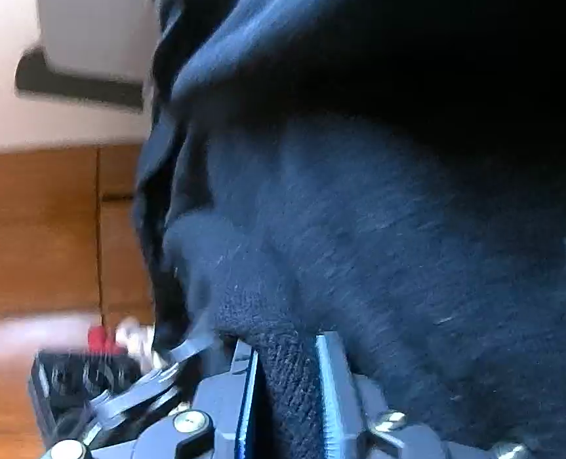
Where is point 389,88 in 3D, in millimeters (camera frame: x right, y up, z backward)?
(32, 43, -115)

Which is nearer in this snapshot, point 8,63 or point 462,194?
point 462,194

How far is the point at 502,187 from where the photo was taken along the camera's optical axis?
0.283 ft

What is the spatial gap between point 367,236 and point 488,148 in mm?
46

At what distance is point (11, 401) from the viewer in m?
1.008

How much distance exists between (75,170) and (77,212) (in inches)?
8.52

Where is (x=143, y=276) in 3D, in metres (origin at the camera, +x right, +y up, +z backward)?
(-0.502, -0.169, -1.383)

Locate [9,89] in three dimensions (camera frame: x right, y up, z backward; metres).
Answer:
(-1.071, 0.553, -1.242)

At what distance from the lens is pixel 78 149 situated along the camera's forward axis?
1592mm

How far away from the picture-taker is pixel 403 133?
111 millimetres

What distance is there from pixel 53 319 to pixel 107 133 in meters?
0.850

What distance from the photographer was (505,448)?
0.065 m

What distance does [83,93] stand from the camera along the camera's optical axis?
122.0cm

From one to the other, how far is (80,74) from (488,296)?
4.413ft

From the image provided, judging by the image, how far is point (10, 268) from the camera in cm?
123.3

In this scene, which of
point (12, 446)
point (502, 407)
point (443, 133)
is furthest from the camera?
point (12, 446)

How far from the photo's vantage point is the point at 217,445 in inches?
2.96

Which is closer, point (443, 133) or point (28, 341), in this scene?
point (443, 133)

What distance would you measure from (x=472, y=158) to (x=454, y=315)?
0.040m

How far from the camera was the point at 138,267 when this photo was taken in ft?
4.573

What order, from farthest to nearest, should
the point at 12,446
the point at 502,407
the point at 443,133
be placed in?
the point at 12,446 → the point at 443,133 → the point at 502,407

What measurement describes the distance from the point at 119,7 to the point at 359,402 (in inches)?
45.40

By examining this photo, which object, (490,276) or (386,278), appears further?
(386,278)
